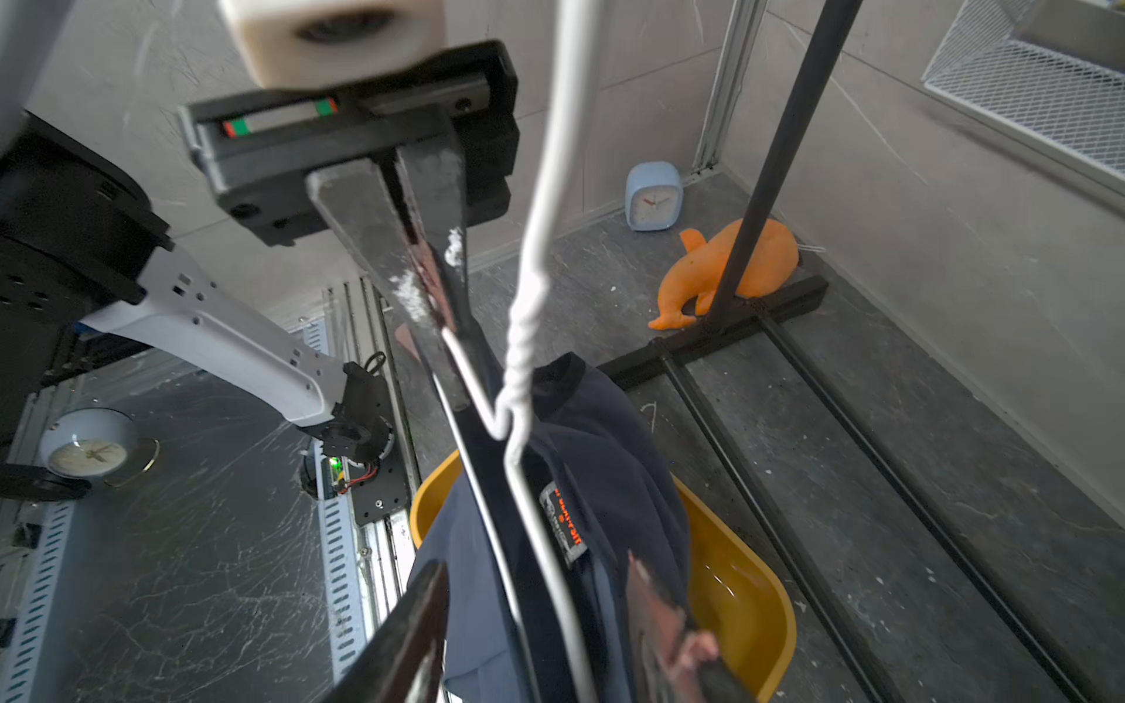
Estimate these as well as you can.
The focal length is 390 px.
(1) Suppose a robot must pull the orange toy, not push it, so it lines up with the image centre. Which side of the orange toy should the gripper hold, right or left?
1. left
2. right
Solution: 1.
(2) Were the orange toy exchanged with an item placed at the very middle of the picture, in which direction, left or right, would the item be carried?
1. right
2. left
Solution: 1.
